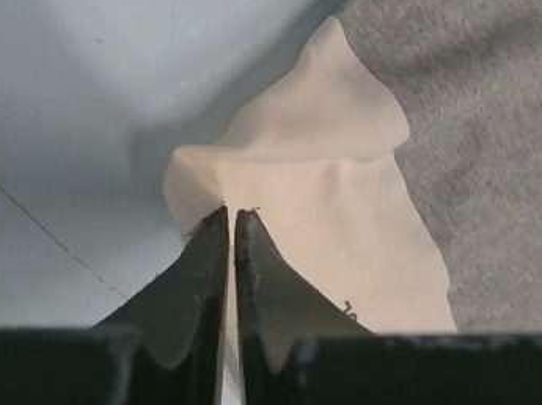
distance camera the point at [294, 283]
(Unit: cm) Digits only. 10.0
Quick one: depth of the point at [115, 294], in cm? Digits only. 15.2
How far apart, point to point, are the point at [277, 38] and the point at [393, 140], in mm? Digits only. 49
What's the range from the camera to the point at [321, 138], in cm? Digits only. 15.9
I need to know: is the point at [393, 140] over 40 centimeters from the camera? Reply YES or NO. NO
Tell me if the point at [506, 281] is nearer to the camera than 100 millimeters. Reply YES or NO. NO
